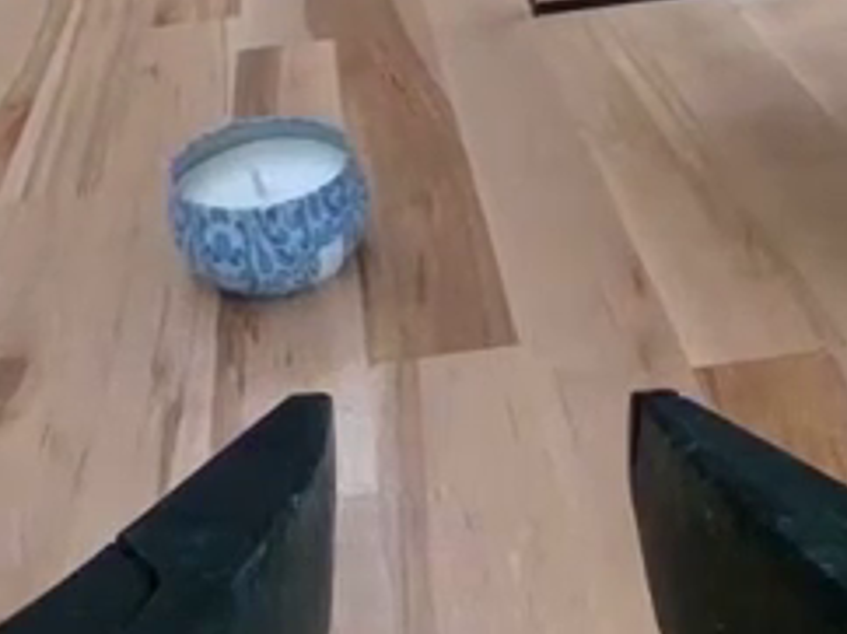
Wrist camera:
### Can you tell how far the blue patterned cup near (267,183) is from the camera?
36.0 centimeters.

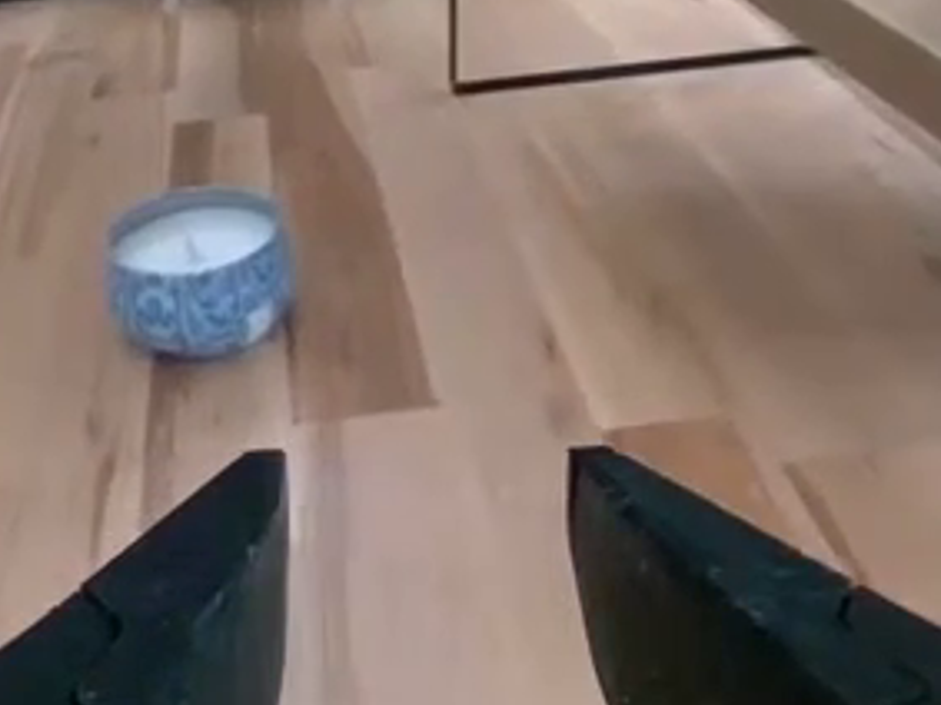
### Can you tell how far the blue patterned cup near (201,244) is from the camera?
35.9 centimeters.

